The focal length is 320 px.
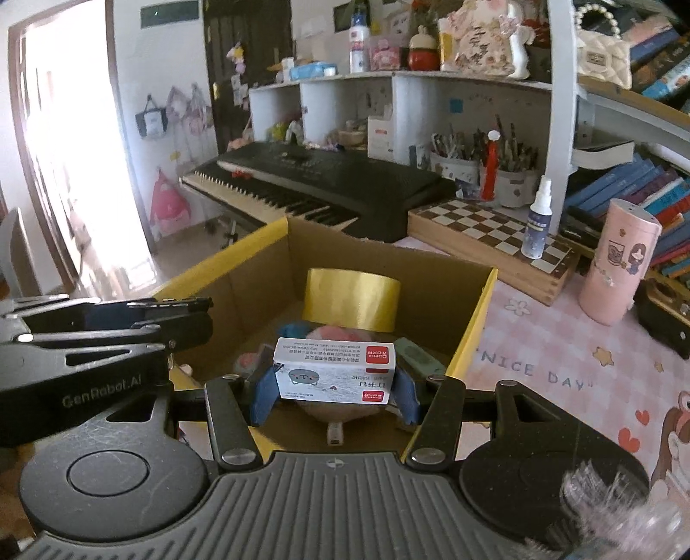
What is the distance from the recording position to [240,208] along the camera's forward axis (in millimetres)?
719

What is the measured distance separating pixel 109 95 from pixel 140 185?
768 mm

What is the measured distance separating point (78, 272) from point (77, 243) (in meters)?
0.709

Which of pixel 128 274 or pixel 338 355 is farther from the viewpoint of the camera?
pixel 128 274

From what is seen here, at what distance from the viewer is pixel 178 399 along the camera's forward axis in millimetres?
83

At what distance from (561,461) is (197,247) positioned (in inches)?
97.19

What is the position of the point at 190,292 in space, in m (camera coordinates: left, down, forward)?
(0.130, 0.006, 0.276)

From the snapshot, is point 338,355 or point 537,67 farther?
point 537,67

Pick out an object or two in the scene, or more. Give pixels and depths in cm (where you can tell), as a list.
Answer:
- pink plush toy [341, 334]
- spray bottle [535, 220]: 36.4 cm
- chessboard case [492, 241]: 43.8 cm
- black keyboard [315, 181]: 72.1 cm
- yellow tape roll [352, 300]: 23.9 cm
- pink checked tablecloth [552, 358]: 30.3 cm

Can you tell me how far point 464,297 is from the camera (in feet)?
0.897

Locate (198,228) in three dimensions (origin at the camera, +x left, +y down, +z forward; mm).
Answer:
(1098, -469, 2438)

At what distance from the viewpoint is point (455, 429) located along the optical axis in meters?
0.065

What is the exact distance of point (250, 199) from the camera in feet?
2.478

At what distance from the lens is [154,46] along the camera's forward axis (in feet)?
5.047

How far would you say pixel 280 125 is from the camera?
3.951 feet

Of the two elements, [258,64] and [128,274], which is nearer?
[258,64]

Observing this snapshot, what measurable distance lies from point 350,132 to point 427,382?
3.258 ft

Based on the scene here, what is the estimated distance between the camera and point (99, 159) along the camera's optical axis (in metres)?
1.940
